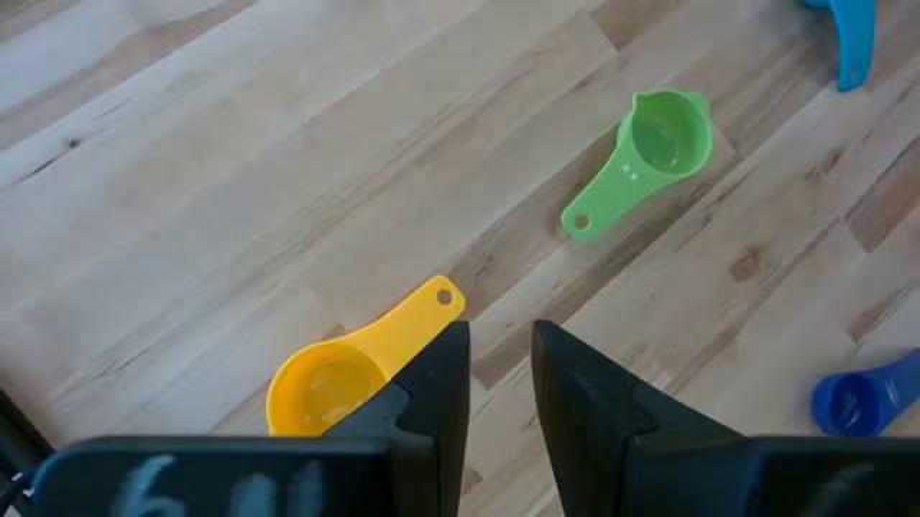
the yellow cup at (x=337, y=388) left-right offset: left: 0.091 m
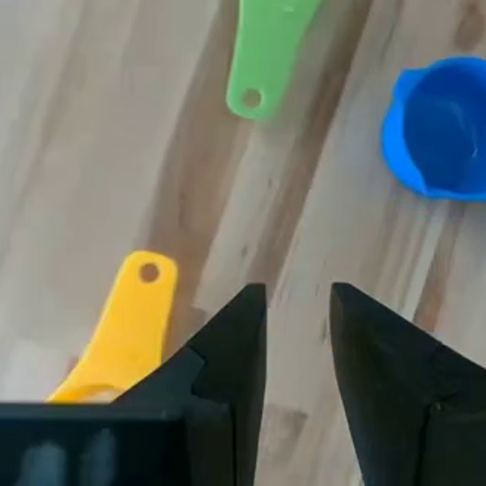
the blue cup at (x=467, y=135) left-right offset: right: 0.117 m
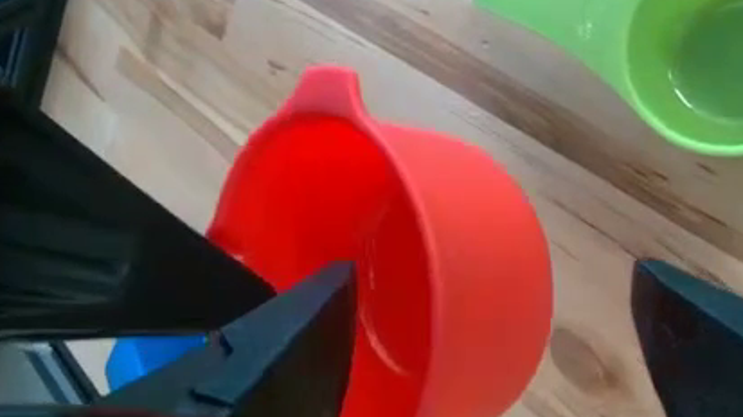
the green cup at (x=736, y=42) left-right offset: right: 0.085 m
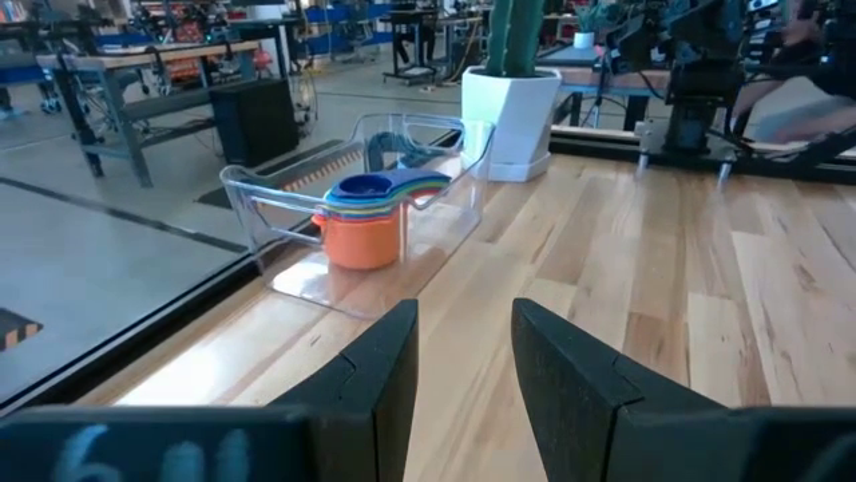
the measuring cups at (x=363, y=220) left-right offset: left: 0.070 m
